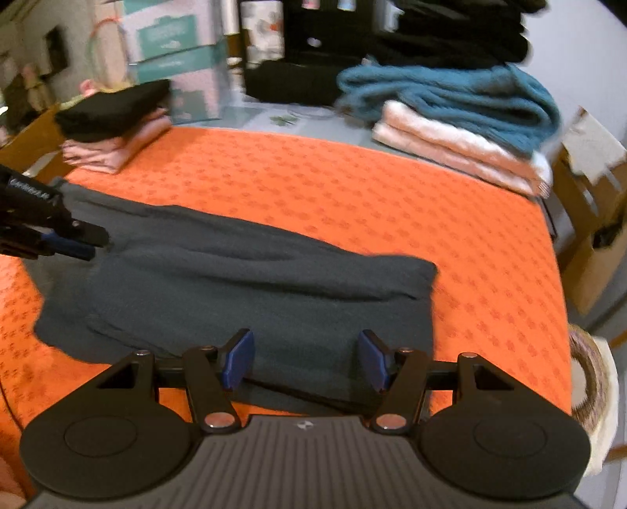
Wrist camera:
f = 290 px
Looking at the spot at pixel [259, 299] and the spot at pixel [195, 87], what sits nearer the lens is the spot at pixel [259, 299].
Looking at the spot at pixel [154, 120] and the spot at pixel [415, 205], what sits nearer the lens is the spot at pixel [415, 205].
Looking at the spot at pixel [174, 403] and the spot at pixel [332, 197], what sits nearer the lens is the spot at pixel [174, 403].
